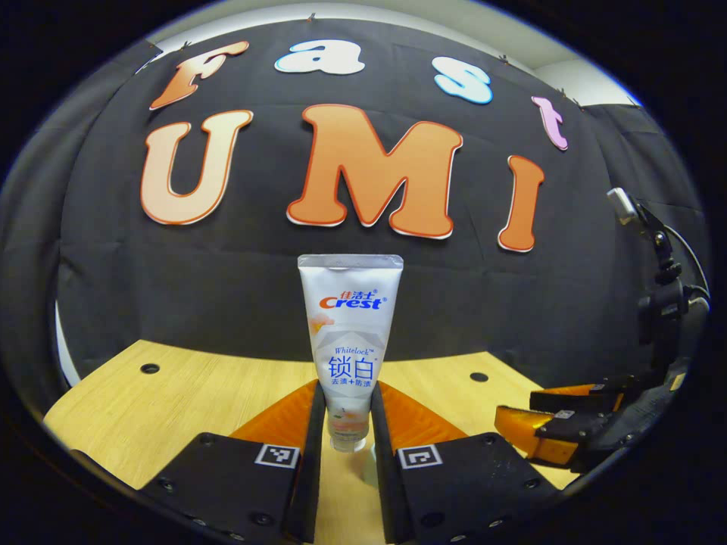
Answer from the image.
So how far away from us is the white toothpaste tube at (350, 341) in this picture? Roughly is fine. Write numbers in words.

Four inches

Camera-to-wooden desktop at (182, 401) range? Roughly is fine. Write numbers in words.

Thirteen inches

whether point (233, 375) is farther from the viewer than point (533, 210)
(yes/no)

No

